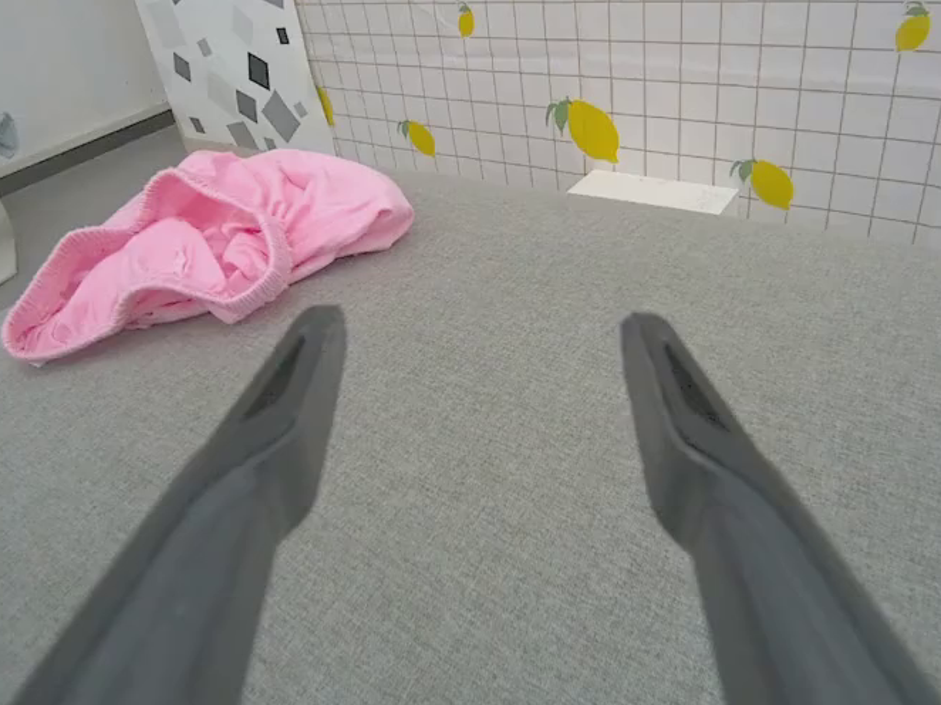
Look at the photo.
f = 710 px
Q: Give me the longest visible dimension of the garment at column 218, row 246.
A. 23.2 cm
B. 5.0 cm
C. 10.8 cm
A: A
